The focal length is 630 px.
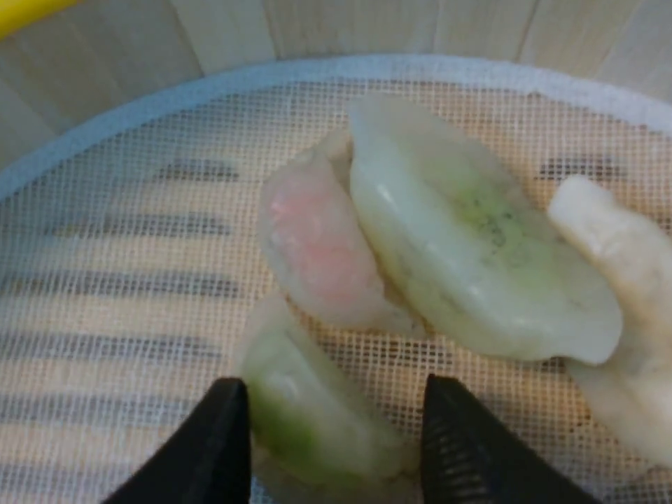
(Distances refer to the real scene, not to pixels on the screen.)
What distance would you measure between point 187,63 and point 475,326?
3.01 inches

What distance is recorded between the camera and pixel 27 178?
134 millimetres

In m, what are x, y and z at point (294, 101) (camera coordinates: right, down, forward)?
(-0.009, -0.033, 0.138)

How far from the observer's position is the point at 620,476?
0.113m

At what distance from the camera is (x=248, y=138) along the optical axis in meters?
0.137

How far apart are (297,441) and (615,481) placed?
57 mm

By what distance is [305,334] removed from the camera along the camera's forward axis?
0.385 feet

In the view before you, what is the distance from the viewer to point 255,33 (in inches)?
4.91

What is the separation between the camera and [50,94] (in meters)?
0.119

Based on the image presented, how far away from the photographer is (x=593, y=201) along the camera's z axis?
0.382 ft

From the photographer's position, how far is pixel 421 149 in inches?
4.64

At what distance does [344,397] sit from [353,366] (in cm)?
1.1

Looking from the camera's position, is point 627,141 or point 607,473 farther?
point 627,141

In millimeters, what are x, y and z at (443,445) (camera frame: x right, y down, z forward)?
(17, 31, 101)

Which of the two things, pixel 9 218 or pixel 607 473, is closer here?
pixel 607 473

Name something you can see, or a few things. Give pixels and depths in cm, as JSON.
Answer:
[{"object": "pale green dumpling", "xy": [308, 406], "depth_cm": 10.7}, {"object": "pink dumpling", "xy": [318, 260], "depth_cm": 11.5}]
